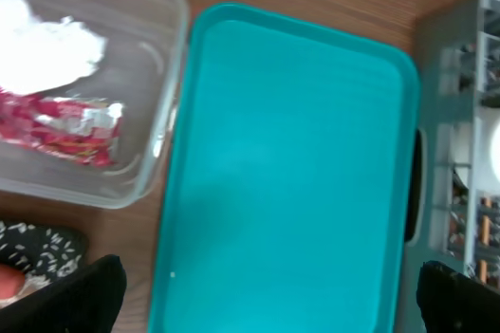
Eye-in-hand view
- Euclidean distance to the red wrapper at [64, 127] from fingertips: 29.6 cm
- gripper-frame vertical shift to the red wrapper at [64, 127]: down: 2.8 cm
